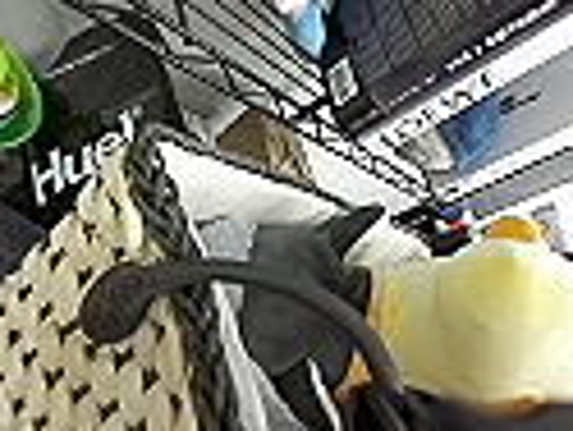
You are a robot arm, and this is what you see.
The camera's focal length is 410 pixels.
In camera coordinates, the point at (11, 84) has a depth of 550 millimetres.
Between the point at (396, 38) and the point at (556, 80), the object deeper in the scene is the point at (556, 80).
From the lens, the point at (469, 171) is about 604 millimetres away.
The point at (538, 103) is at a depth of 555 millimetres.
The distance between the lens and the point at (547, 181) is 1961 millimetres.
The estimated depth of the point at (359, 66) from the camera is 467 millimetres.
A string stretched from the point at (396, 38) to the point at (11, 84) would measure 485 millimetres.
